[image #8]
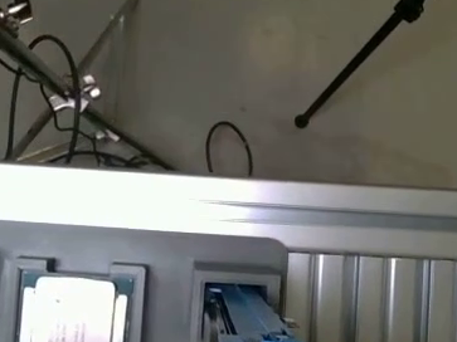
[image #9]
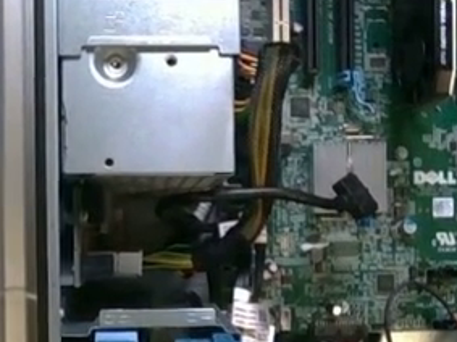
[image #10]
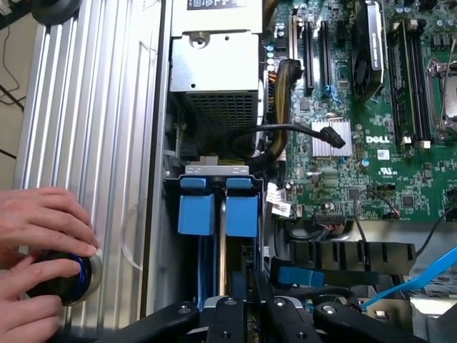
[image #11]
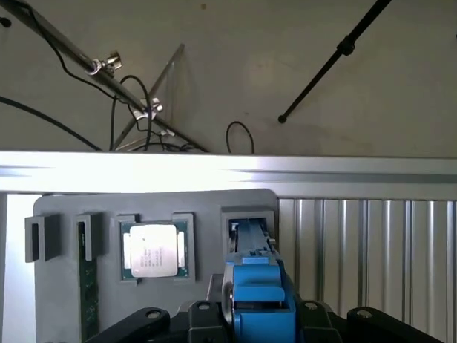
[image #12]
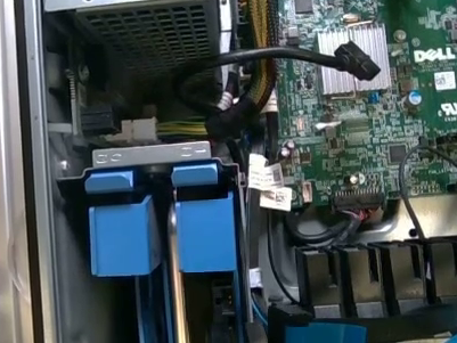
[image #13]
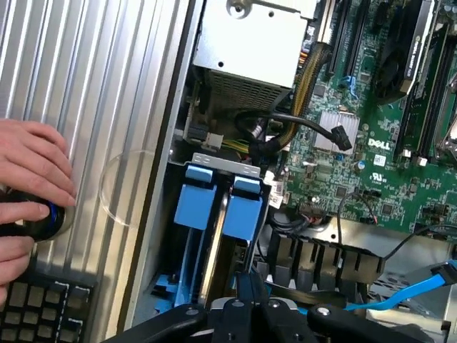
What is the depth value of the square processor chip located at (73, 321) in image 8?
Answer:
23.1 cm
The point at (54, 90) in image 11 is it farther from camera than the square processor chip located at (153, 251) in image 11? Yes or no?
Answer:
Yes
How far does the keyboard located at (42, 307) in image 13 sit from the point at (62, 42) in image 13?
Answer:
30.9 cm
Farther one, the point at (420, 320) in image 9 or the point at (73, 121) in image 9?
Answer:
The point at (420, 320) in image 9
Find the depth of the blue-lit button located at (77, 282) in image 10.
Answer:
31.5 cm
